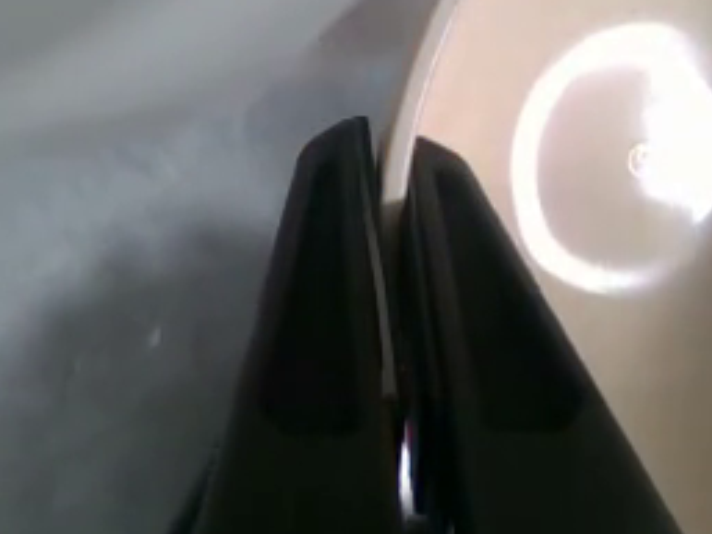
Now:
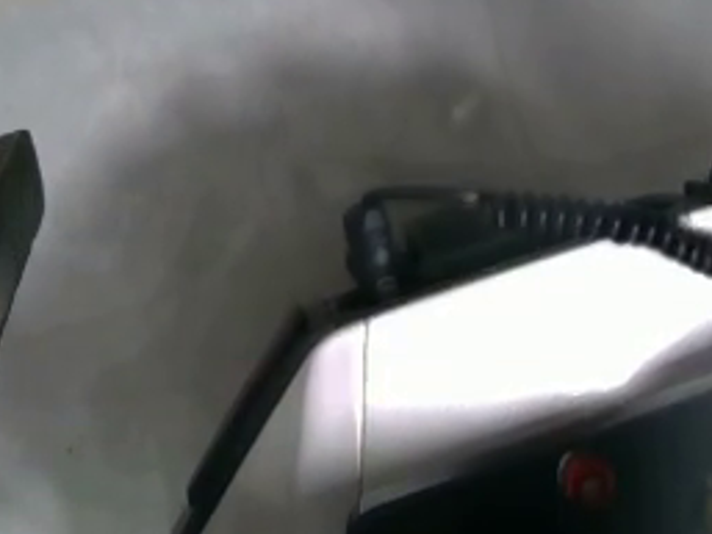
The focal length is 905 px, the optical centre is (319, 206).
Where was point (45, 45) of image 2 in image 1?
out of view
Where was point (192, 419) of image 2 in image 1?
out of view
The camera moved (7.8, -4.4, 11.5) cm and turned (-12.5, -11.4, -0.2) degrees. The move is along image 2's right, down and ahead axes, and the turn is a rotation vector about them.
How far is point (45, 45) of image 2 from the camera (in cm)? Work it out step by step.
Match in image 1: out of view, so can't triangulate
Estimated depth ≈ 62.0 cm
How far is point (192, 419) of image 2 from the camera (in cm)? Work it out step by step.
Match in image 1: out of view, so can't triangulate
Estimated depth ≈ 66.8 cm
